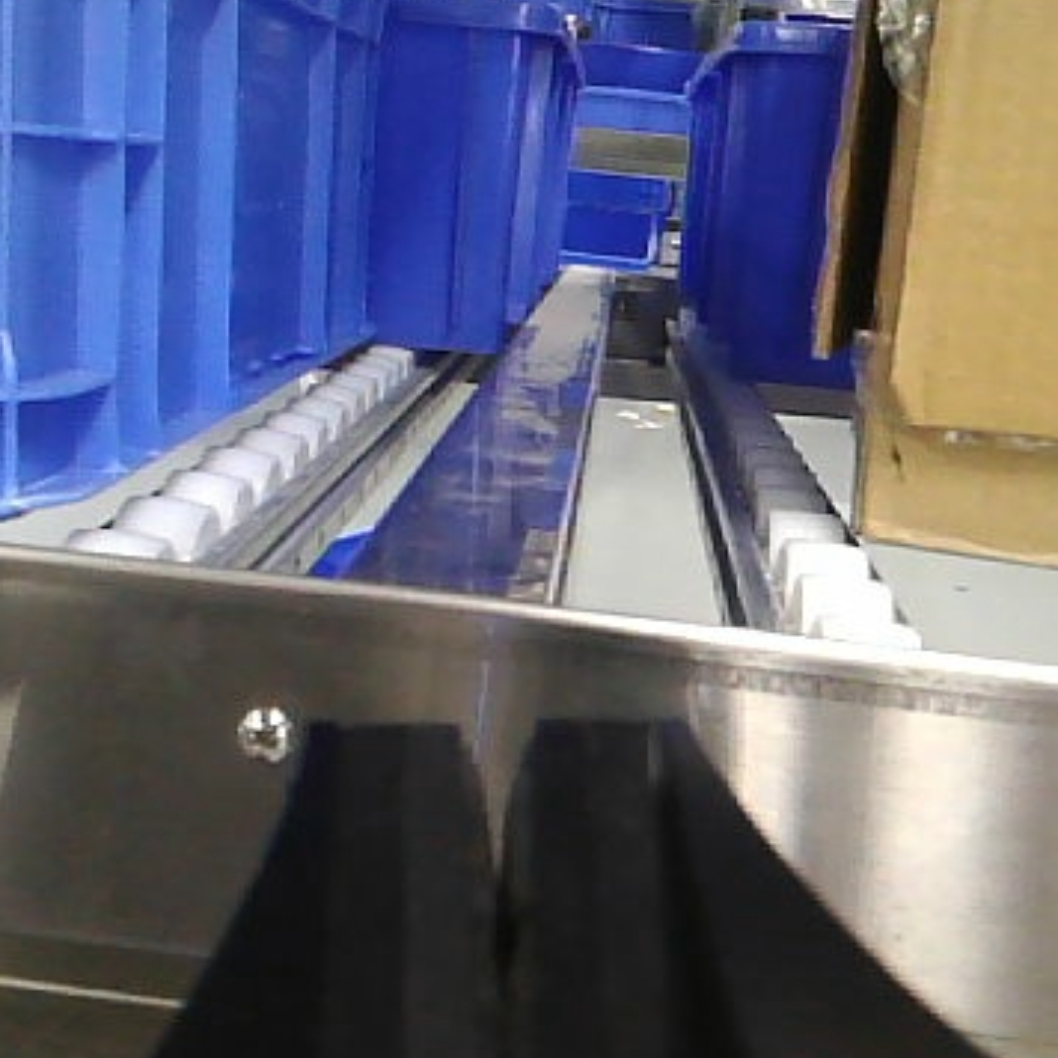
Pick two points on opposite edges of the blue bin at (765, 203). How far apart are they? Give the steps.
Actual size ≈ 17.6 cm
Endpoints: (764, 25), (767, 378)
Size in pixels = √((767 - 764)² + (378 - 25)²) = 353 px
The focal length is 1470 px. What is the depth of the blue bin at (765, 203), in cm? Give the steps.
Distance = focal length · actual size / size in pixels = 1470 · 17.6 / 353 = 73.3 cm
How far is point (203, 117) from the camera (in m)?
0.417
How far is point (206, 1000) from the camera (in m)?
0.082
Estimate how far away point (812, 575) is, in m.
0.356
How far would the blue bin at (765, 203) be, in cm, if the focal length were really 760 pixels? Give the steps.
Distance = focal length · actual size / size in pixels = 760 · 17.6 / 353 = 37.9 cm
